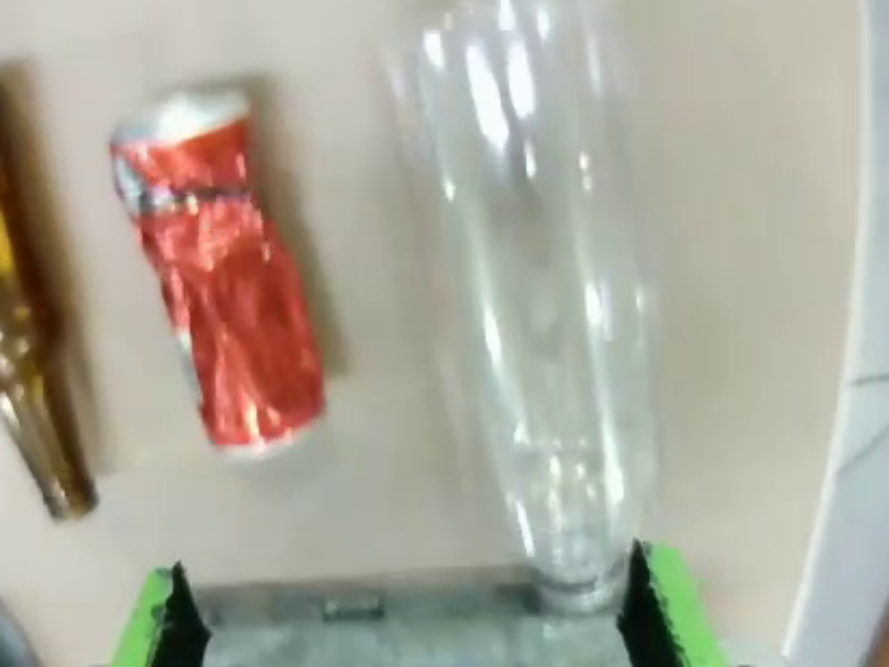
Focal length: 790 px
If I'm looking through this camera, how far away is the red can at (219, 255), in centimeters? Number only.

26.2

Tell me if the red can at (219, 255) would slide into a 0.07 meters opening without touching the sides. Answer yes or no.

yes

